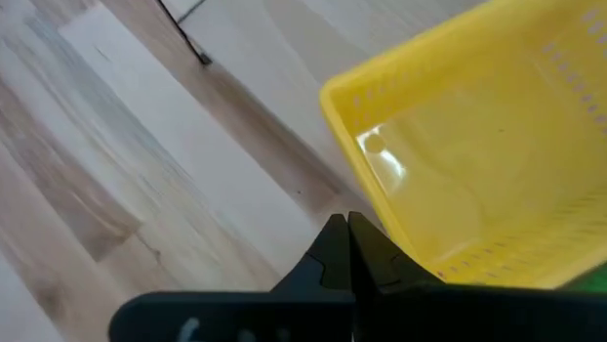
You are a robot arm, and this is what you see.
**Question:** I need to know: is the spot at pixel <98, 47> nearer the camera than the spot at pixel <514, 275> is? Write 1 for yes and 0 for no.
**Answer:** 0

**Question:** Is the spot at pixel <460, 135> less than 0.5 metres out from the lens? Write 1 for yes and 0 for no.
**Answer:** 1

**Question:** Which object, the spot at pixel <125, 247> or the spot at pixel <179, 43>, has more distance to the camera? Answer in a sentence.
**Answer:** That's the spot at pixel <179, 43>.

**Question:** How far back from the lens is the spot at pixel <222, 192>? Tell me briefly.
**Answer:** Around 0.240 metres.

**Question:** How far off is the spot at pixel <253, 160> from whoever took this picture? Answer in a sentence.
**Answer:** Its depth is about 0.246 metres.

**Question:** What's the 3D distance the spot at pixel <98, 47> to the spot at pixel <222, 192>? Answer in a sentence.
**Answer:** It comes to 0.175 metres.

